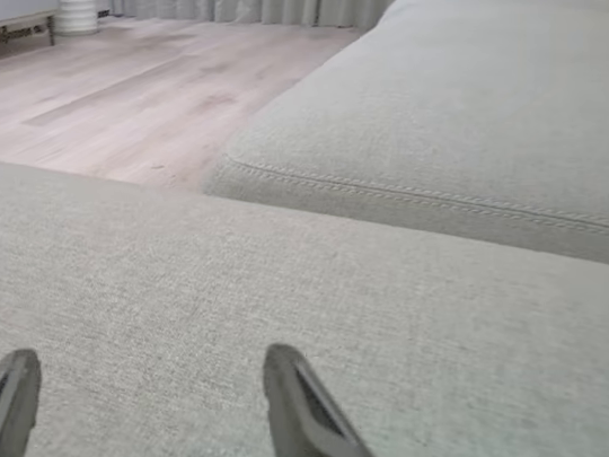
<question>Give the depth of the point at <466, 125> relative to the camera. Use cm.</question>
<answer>52.1 cm</answer>
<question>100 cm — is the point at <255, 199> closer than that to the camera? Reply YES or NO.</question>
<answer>YES</answer>
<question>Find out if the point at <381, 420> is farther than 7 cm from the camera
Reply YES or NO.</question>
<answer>YES</answer>
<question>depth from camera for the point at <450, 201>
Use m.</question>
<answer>0.456 m</answer>
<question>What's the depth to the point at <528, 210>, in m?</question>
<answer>0.449 m</answer>
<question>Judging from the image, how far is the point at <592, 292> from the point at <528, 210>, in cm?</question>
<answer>20.7 cm</answer>
